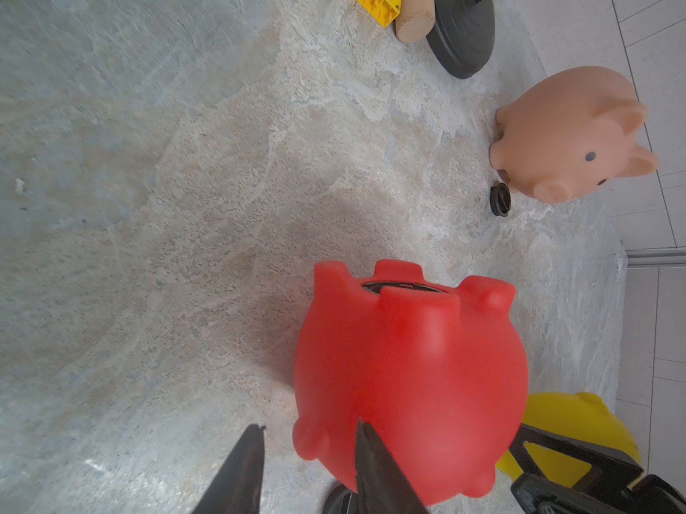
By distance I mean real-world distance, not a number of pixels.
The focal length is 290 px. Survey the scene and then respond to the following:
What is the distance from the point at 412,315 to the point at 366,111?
166 mm

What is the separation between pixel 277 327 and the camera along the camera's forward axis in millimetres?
163

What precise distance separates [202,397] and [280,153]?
13.2 cm

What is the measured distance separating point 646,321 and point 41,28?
101.0 centimetres

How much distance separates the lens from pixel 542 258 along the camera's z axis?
0.424 m

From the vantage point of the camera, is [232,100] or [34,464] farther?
[232,100]

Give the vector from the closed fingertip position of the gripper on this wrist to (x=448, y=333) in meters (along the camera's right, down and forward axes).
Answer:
(0.048, -0.028, 0.016)

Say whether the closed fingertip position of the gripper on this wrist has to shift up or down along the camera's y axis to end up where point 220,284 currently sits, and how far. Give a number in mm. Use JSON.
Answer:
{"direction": "up", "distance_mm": 41}

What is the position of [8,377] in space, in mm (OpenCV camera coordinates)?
(-124, 42, 91)

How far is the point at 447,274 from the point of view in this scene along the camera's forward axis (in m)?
0.277

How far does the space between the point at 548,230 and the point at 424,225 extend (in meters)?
0.285

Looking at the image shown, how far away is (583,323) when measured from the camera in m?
0.529

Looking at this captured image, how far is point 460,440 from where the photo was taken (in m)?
0.108

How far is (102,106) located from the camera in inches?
4.52

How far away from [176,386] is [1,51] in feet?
0.466

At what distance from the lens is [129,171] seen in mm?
120

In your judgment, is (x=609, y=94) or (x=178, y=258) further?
(x=609, y=94)

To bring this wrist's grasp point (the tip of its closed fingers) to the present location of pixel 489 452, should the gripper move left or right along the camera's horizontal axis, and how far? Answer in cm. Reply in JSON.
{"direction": "right", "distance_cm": 6.7}

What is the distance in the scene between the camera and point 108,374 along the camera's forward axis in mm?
111

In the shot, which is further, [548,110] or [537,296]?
[537,296]

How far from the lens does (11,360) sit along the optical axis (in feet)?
0.301

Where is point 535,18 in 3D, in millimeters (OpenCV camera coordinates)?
(241, -284, 410)

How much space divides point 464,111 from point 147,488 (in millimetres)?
366

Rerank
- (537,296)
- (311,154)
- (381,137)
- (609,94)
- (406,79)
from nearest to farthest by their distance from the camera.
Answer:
(311,154) → (381,137) → (406,79) → (609,94) → (537,296)

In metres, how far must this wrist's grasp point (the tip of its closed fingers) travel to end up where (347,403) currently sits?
0.018

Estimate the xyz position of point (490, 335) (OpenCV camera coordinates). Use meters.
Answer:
(0.059, 0.030, 0.124)

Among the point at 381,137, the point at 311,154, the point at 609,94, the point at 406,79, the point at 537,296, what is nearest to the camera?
the point at 311,154
